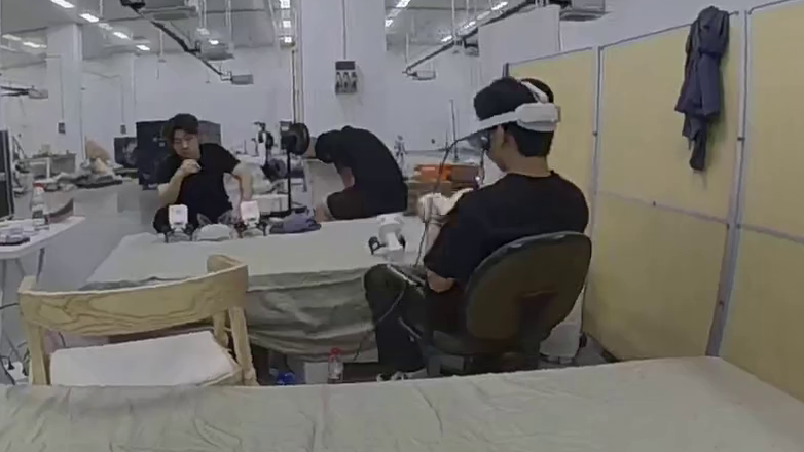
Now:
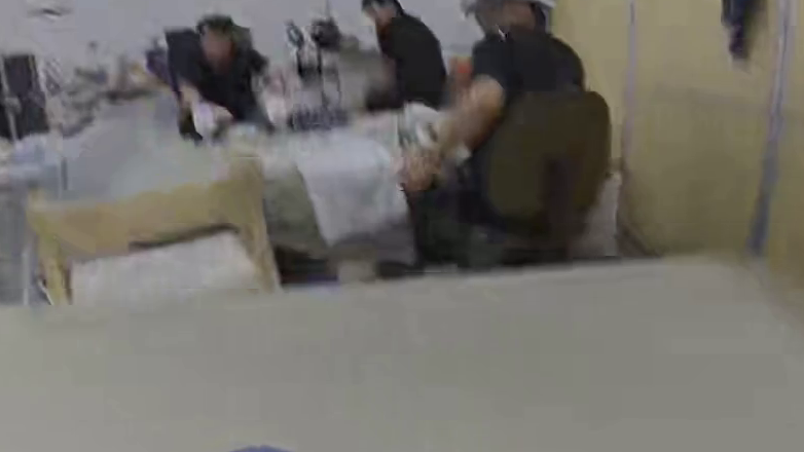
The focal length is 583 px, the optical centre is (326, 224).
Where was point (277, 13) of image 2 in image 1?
[246, 114]
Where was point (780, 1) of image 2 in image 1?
[738, 116]
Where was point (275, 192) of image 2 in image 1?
[252, 292]
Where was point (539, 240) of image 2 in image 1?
[509, 351]
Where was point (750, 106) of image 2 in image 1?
[709, 217]
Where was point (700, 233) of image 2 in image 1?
[660, 337]
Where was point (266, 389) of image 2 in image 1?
out of view
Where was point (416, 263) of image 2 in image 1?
[382, 361]
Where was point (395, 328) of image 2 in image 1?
[379, 426]
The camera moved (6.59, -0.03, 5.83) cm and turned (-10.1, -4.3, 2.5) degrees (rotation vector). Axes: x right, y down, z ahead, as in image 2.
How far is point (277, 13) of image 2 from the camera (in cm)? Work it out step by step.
In image 1: (246, 114)
Lens distortion: too large to triangulate
Depth ≈ 709.5 cm
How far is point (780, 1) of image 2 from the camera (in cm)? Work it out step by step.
In image 1: (738, 116)
Lens distortion: too large to triangulate
Depth ≈ 126.5 cm
